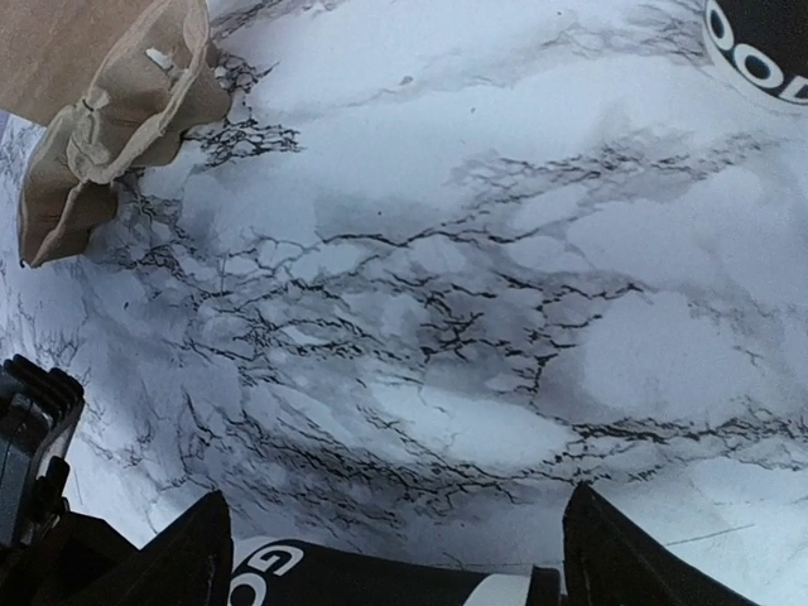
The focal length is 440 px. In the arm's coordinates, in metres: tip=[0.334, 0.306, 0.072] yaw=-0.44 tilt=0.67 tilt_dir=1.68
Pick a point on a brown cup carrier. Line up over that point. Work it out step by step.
Brown cup carrier: at (155, 89)
Going straight down, the gripper lands at: (460, 457)
Error right in the picture ~ -0.179 m
Error up in the picture ~ 0.197 m
Picture right, in the arm's axes = (cos(yaw), sin(yaw)) = (cos(-0.44), sin(-0.44)) = (0.905, -0.426)
Picture up, in the arm's axes = (-sin(yaw), cos(yaw)) = (0.426, 0.905)
Move = error right * picture right + error up * picture up = -0.179 * (0.905, -0.426) + 0.197 * (0.426, 0.905) = (-0.078, 0.255) m
Target = tip + move = (0.334, 0.306) + (-0.078, 0.255) = (0.256, 0.561) m
Length of the move = sqrt((-0.078)**2 + 0.255**2) = 0.267 m
Lined up to begin with (within 0.02 m)? 0.267 >= 0.02, so no
